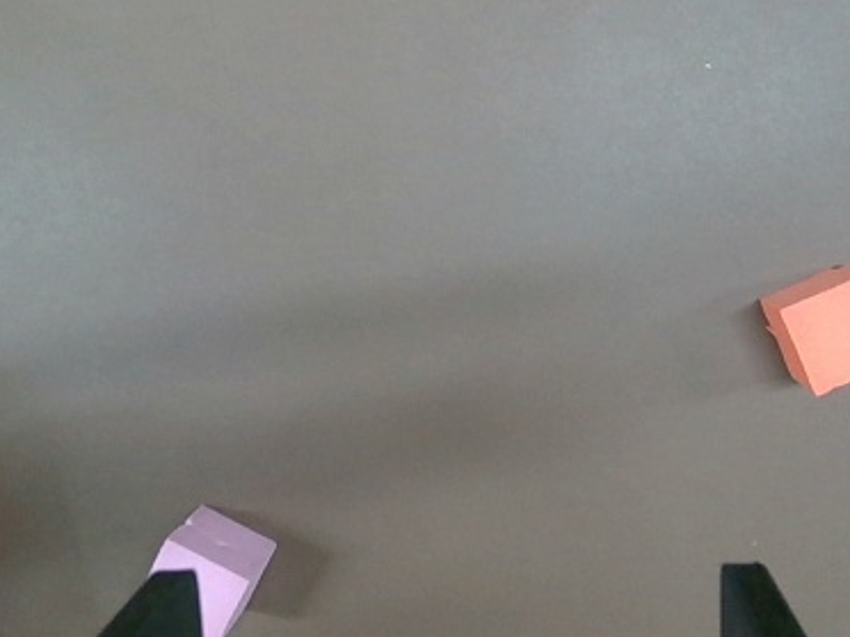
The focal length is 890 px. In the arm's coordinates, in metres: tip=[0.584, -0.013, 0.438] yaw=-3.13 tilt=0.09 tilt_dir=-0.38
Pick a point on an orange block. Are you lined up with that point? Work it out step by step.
Orange block: pixel (832, 327)
Going straight down, the gripper lands at: (554, 291)
Gap right in the picture ≈ 0.170 m
Gap up in the picture ≈ -0.017 m
Picture right, in the arm's axes = (cos(yaw), sin(yaw)) = (cos(-3.13), sin(-3.13)) = (-1.000, -0.012)
Picture up, in the arm's axes = (-sin(yaw), cos(yaw)) = (0.012, -1.000)
Move = gap right × picture right + gap up × picture up = 0.170 × (-1.000, -0.012) + (-0.017) × (0.012, -1.000) = (-0.170, 0.015) m
Goal = tip + move = (0.584, -0.013) + (-0.170, 0.015) = (0.414, 0.002) m
Distance to move = √((-0.170)² + 0.015²) = 0.171 m
Lined up (within 0.02 m)? 0.171 ≥ 0.02, so no
